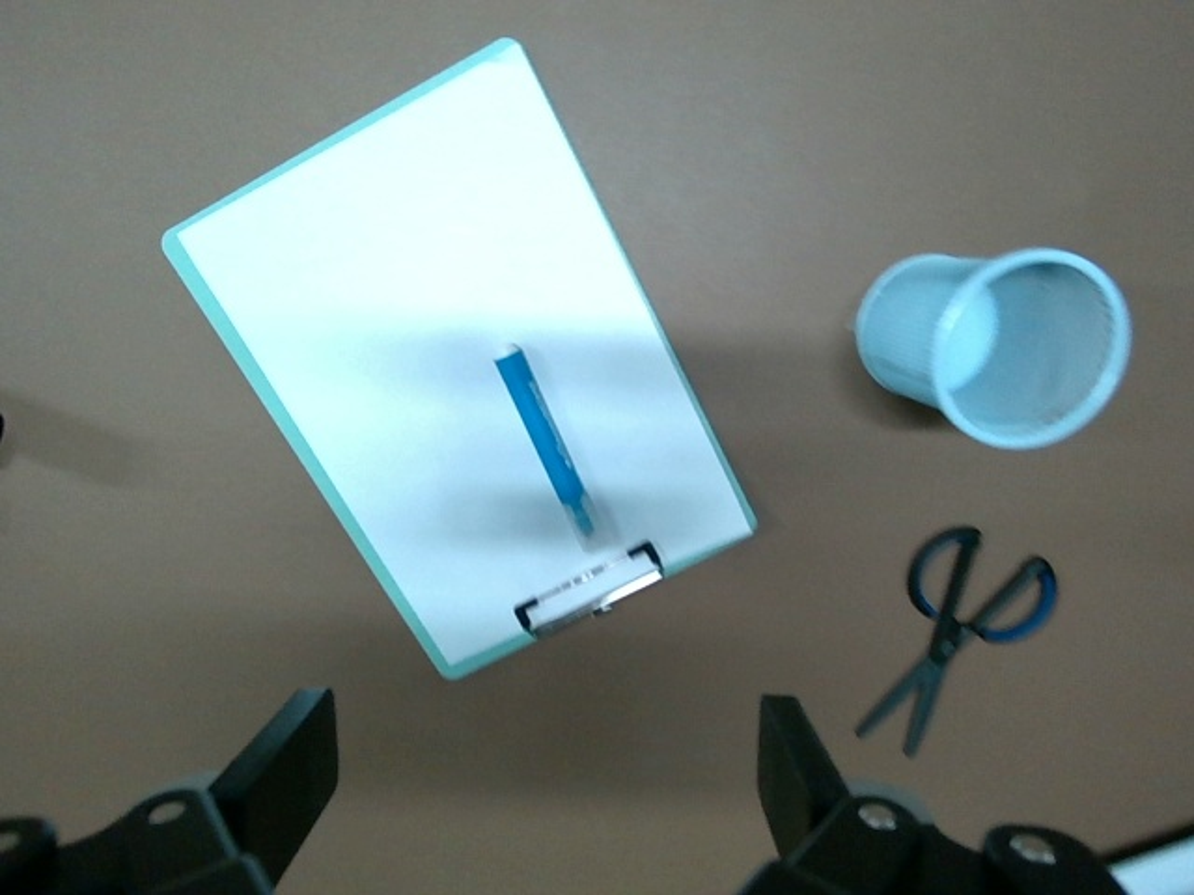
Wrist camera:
The true width of the clipboard @ [437, 237] is 0.221 metres.
In camera coordinates, the clipboard @ [437, 237] has a depth of 0.395 metres.
